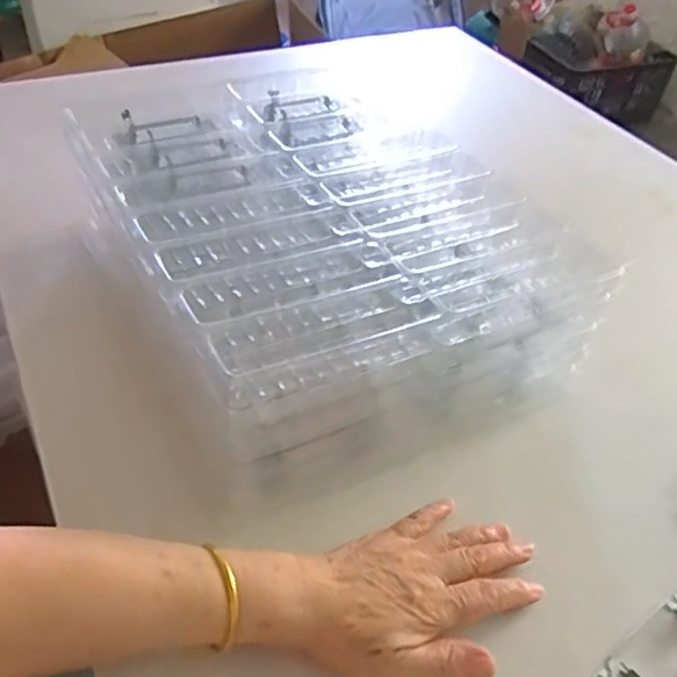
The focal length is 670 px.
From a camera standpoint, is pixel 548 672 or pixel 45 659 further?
pixel 548 672

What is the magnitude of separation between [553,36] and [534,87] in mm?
1616

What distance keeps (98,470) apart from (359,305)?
1.026ft

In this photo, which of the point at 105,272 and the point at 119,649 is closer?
the point at 119,649

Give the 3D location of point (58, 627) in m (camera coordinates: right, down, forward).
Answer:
(-0.155, 0.160, 0.358)

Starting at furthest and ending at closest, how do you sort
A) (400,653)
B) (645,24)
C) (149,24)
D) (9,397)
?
(645,24) > (149,24) > (9,397) > (400,653)

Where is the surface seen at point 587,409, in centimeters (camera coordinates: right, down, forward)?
(22.2, 6.4, 60.9)

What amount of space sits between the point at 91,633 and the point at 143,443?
0.281m

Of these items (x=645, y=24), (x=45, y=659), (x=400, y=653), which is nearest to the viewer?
(x=45, y=659)

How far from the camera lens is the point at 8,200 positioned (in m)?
0.822

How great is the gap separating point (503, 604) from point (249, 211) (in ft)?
1.267

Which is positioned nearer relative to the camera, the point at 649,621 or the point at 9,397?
the point at 649,621

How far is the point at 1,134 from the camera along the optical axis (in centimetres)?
94.8

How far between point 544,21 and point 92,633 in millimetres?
2669

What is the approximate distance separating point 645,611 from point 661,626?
1.3cm

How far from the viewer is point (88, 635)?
1.202 feet

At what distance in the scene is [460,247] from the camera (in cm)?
58.8

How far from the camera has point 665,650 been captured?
459 millimetres

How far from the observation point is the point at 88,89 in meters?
1.057

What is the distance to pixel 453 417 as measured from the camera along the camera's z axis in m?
0.572

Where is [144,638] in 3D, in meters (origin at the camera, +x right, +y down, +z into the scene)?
(-0.113, 0.175, 0.381)

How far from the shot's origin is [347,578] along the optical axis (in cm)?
43.2

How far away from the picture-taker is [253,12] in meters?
1.869
